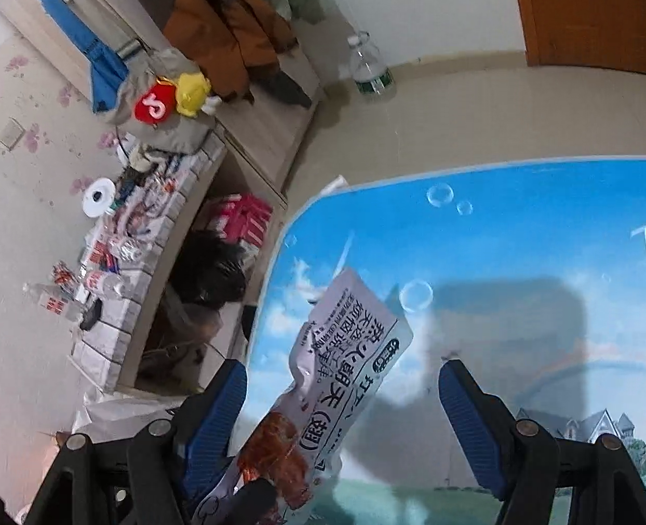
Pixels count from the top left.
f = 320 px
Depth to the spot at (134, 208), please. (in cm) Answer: ~77.4 cm
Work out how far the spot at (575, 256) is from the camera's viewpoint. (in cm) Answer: ~14.3 cm
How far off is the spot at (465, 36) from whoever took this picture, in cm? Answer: ~98.5 cm
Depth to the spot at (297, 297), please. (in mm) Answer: ~227 mm
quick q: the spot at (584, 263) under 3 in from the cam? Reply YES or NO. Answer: NO
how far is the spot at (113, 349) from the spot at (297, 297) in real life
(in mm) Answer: ~608 mm
